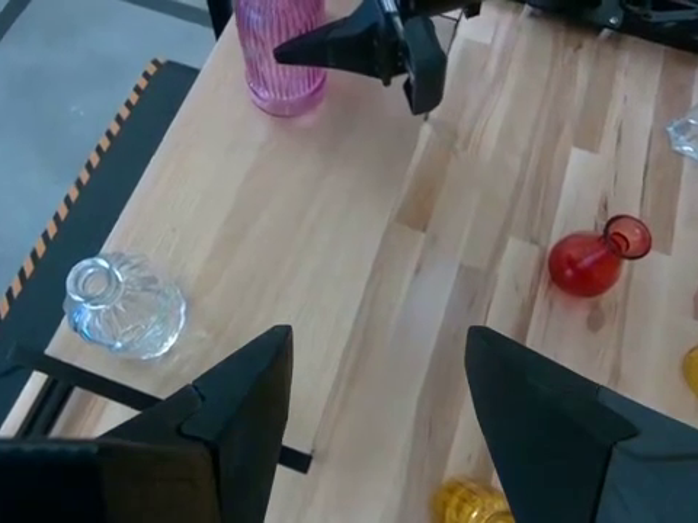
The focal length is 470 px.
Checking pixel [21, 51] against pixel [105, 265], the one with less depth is pixel [105, 265].
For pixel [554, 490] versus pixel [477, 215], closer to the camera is pixel [554, 490].
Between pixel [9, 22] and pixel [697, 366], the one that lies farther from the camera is pixel [9, 22].
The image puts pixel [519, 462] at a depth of 8 cm.
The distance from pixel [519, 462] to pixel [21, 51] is 206 cm.
